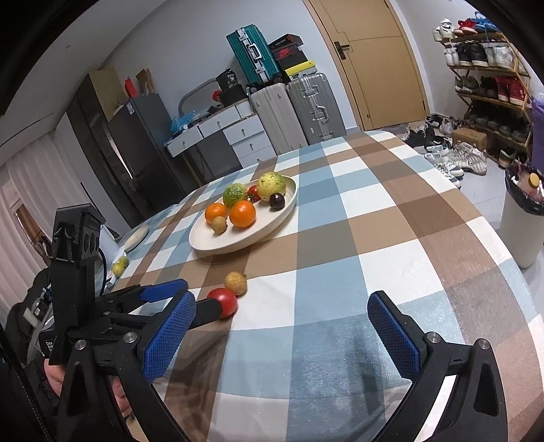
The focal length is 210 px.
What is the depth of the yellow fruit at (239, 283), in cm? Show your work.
Physical span: about 2.5 cm
Edges: (227, 275), (246, 289)
Span in pixels = sqrt((246 - 227)^2 + (289 - 275)^2) = 24 px
Depth = focal length * physical span / span in pixels = 210 * 2.5 / 24 = 21.9 cm
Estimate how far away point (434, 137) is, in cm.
112.8
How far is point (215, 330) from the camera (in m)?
0.192
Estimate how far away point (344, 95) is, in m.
1.766
